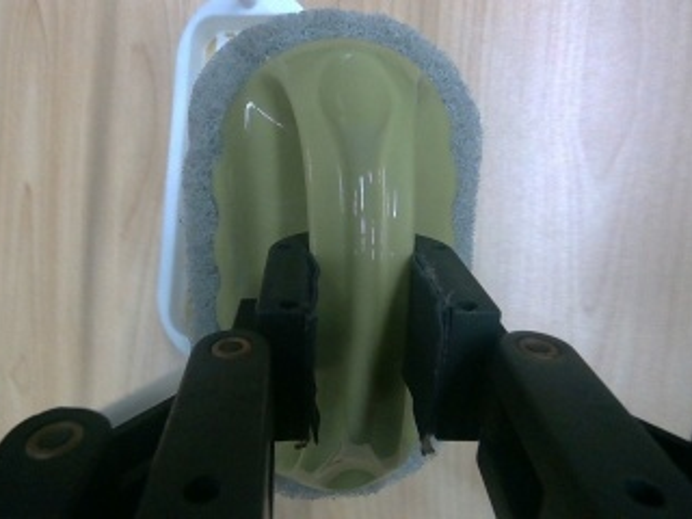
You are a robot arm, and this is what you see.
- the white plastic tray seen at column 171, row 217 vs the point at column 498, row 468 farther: white plastic tray seen at column 171, row 217
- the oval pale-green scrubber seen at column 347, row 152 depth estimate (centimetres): 9.4
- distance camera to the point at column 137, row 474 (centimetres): 6.1
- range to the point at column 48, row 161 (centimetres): 23.4
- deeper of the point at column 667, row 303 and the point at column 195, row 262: point at column 667, row 303
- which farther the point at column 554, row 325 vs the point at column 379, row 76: point at column 554, row 325
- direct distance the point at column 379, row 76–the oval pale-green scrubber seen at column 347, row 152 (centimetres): 1.7
